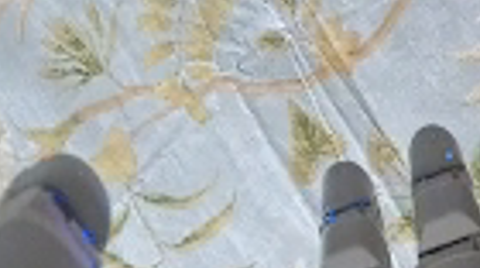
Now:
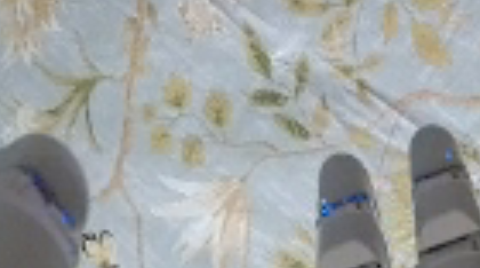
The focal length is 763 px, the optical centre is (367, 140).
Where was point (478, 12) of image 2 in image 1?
out of view
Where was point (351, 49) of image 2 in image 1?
out of view
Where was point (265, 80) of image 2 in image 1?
out of view
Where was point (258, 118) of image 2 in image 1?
out of view
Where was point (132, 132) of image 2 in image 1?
out of view
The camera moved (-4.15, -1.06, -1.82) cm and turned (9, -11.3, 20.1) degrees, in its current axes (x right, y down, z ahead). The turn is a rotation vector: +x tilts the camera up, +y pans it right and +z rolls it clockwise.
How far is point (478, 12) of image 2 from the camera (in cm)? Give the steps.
Same point in image 1: out of view, so can't triangulate
Depth by eye ≈ 58.2 cm
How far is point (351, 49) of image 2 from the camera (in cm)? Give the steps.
Same point in image 1: out of view, so can't triangulate
Depth by eye ≈ 62.7 cm
